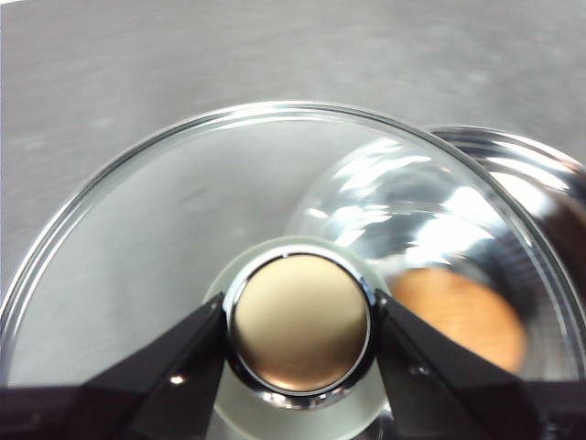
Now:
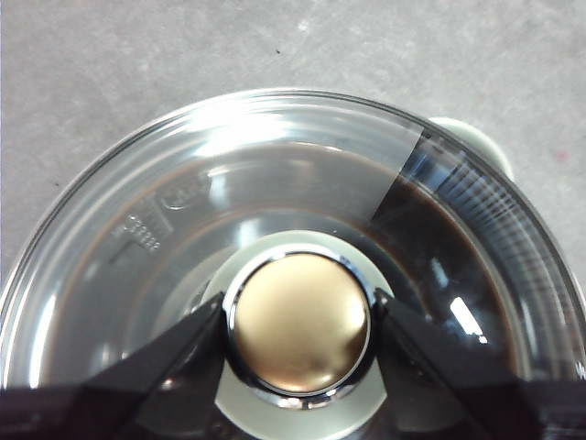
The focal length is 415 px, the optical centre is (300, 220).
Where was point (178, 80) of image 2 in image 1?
[363, 97]
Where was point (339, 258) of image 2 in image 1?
moved
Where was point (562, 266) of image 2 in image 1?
out of view
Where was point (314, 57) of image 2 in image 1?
[476, 104]
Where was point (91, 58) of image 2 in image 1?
[298, 64]
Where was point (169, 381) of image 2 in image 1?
on the gripper
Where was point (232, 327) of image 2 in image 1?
moved
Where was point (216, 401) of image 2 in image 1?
on the gripper
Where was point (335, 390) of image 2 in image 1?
moved
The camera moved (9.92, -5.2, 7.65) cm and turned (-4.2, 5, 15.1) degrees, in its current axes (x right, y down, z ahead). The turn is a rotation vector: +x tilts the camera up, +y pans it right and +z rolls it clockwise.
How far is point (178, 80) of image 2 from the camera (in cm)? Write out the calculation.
In image 1: (363, 97)
Lens distortion: small
With the camera's turn undone = (363, 97) rotated by (4.2, -5, -15.1) degrees = (289, 57)
Parallax in x = 289 − 178 = 111 px
Pixels from centre = 289 − 300 = -11 px
Depth = (focal length × move right − pixels from centre × move ahead) ÷ parallax = (415 × 9.92 − (-11) × 7.65) ÷ 111 = (4116.8 − (-84.15)) ÷ 111 = 4200.95 ÷ 111 = 37.8 cm
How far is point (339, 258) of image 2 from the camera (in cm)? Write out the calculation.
In image 1: it moved, so can't triangulate
Depth by eye ≈ 11.2 cm
